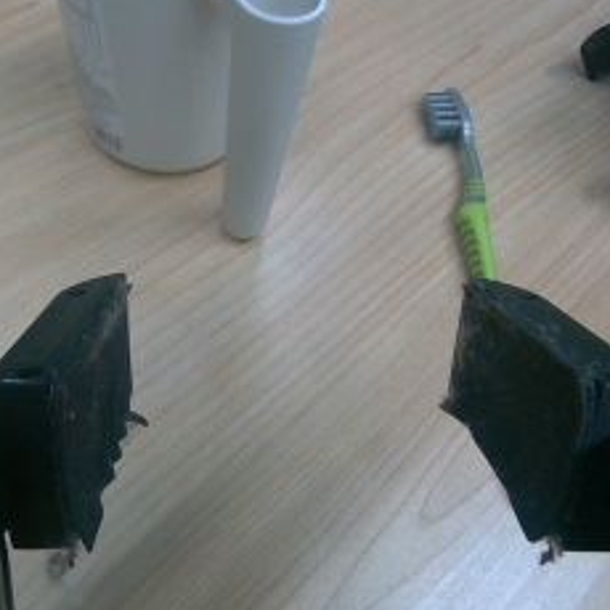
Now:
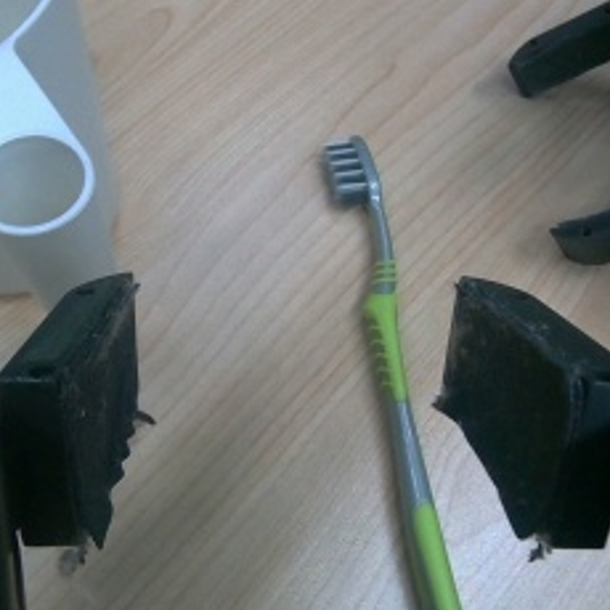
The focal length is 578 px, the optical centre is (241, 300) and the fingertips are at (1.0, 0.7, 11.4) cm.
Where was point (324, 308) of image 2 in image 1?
[422, 215]
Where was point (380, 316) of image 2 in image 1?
[474, 218]
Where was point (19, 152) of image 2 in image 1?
out of view
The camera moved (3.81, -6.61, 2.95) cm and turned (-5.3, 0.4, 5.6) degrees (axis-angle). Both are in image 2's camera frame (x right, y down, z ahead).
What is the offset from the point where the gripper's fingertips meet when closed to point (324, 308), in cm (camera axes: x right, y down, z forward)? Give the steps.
In image 1: (422, 215)
Lens distortion: small
Without the rotation = (422, 215) rotated by (5.3, -0.4, -5.6) degrees = (409, 142)
Parallax in y = 142 - 308 = -166 px
Pixels from centre = 142 - 300 = -158 px
Depth = (focal length * move down - pixels from centre * move ahead) / parallax = (578 * (-6.61) - (-158) * 2.95) / (-166) = (-3820.58 - (-466.1)) / (-166) = -3354.48 / (-166) = 20.2 cm
Right of the camera = (x - centre x) * depth / focal length = (324 - 241) * 20.2 / 578 = 2.9 cm
Down from the camera = (y - centre y) * depth / focal length = (308 - 300) * 20.2 / 578 = 0.3 cm
From the fingertips = (right, down, depth) - fingertips = (2.9, 0.3, 20.2) - (1.0, 0.7, 11.4) = (1.9, -0.4, 8.8) cm
Between the fingers? no
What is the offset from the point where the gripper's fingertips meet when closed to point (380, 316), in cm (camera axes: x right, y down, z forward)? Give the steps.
In image 1: (474, 218)
Lens distortion: small
Without the rotation = (474, 218) rotated by (5.3, -0.4, -5.6) degrees = (462, 140)
Parallax in y = 140 - 316 = -176 px
Pixels from centre = 140 - 300 = -160 px
Depth = (focal length * move down - pixels from centre * move ahead) / parallax = (578 * (-6.61) - (-160) * 2.95) / (-176) = (-3820.58 - (-472)) / (-176) = -3348.58 / (-176) = 19.0 cm
Right of the camera = (x - centre x) * depth / focal length = (380 - 241) * 19.0 / 578 = 4.6 cm
Down from the camera = (y - centre y) * depth / focal length = (316 - 300) * 19.0 / 578 = 0.5 cm
From the fingertips = (right, down, depth) - fingertips = (4.6, 0.5, 19.0) - (1.0, 0.7, 11.4) = (3.6, -0.2, 7.6) cm
Between the fingers? no
